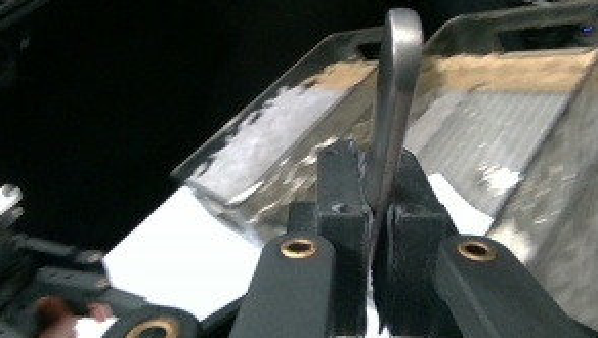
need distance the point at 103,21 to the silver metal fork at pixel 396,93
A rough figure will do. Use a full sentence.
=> The estimated distance from the silver metal fork at pixel 396,93 to the point at 103,21 is 1157 mm.
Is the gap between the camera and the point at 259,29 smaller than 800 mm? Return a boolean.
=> false
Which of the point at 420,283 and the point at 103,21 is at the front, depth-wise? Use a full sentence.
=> Between the point at 420,283 and the point at 103,21, the one more in the foreground is the point at 420,283.
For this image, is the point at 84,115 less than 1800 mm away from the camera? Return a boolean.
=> true
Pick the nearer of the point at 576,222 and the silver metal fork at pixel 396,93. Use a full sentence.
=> Comparing the point at 576,222 with the silver metal fork at pixel 396,93, the nearer to the camera is the silver metal fork at pixel 396,93.
